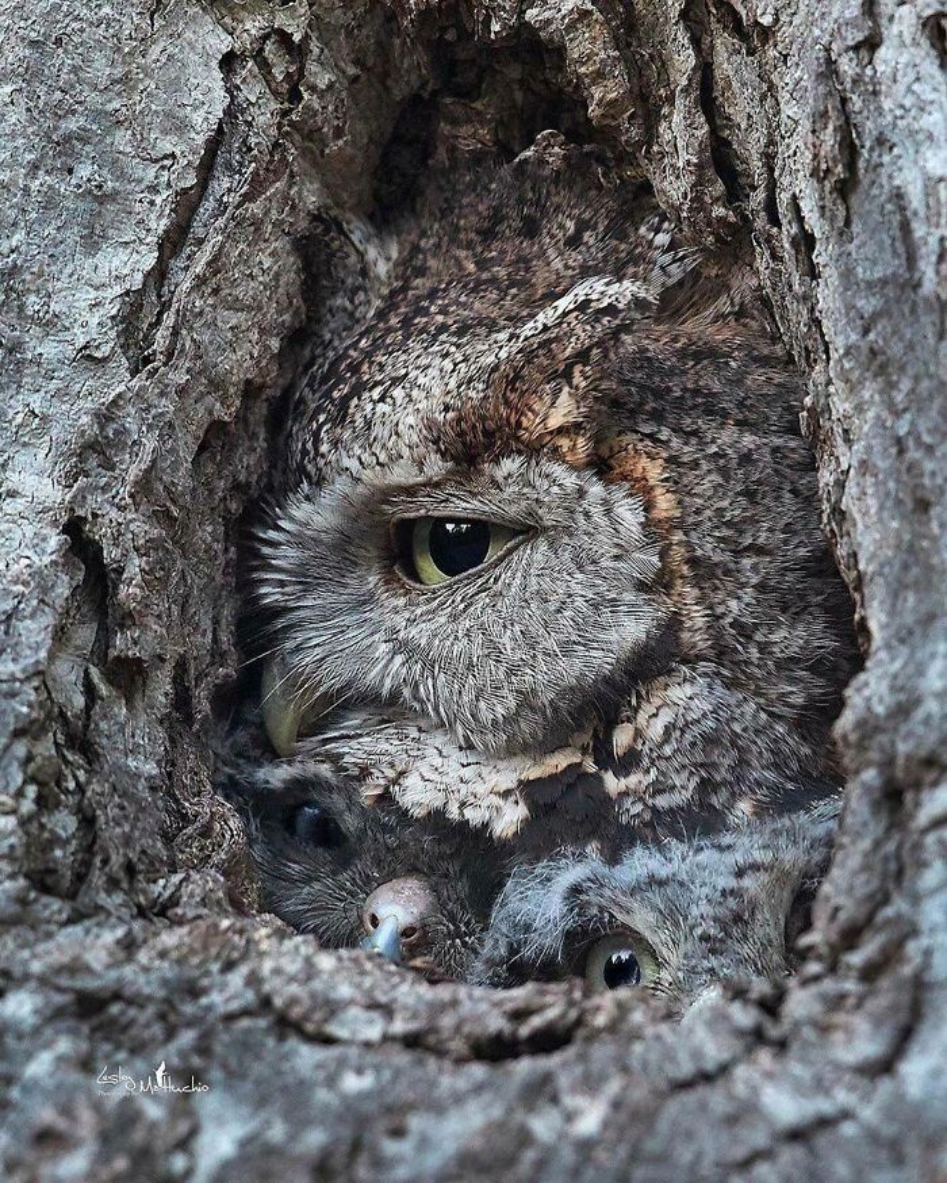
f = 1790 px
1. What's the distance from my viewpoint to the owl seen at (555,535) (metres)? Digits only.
0.193
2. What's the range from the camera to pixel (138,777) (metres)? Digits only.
0.169
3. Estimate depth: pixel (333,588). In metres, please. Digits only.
0.210
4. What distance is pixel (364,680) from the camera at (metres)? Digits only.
0.207
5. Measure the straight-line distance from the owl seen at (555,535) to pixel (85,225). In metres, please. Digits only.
0.060
